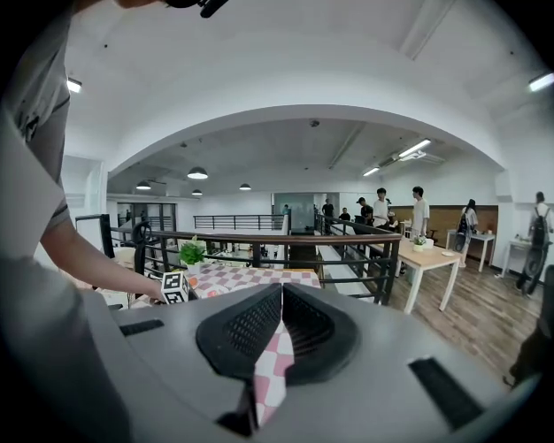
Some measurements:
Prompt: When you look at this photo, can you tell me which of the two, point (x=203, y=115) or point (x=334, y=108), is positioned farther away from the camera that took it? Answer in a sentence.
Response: Point (x=203, y=115) is more distant.

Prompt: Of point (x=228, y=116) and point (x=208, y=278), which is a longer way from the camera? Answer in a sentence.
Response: I think point (x=228, y=116).

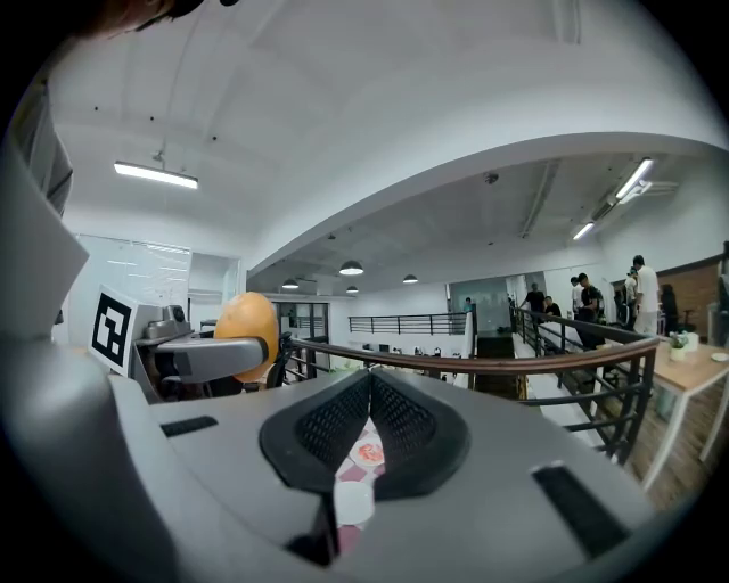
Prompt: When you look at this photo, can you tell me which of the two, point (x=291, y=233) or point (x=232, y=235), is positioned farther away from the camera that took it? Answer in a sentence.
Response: Point (x=232, y=235) is more distant.

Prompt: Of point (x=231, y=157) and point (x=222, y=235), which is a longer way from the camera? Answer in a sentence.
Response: I think point (x=222, y=235).

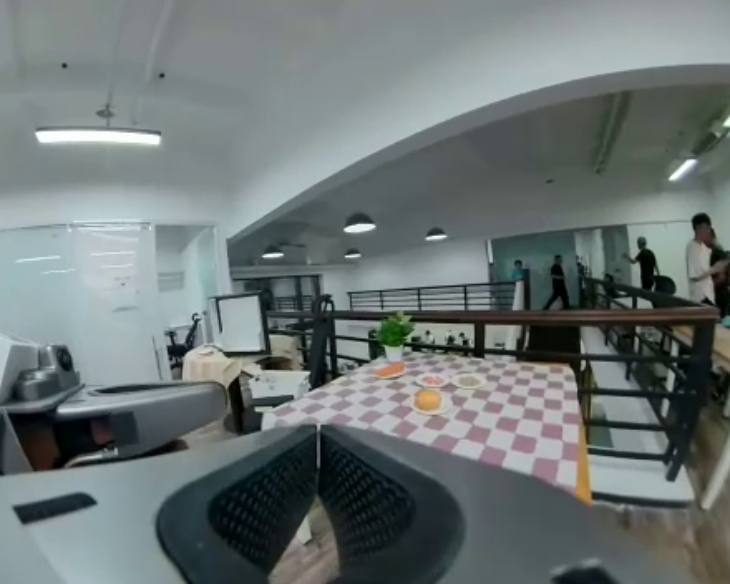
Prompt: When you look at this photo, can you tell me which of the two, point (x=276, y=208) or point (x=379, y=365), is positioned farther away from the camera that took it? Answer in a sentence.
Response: Point (x=276, y=208) is more distant.

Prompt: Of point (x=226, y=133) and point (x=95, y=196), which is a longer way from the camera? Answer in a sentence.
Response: I think point (x=226, y=133).

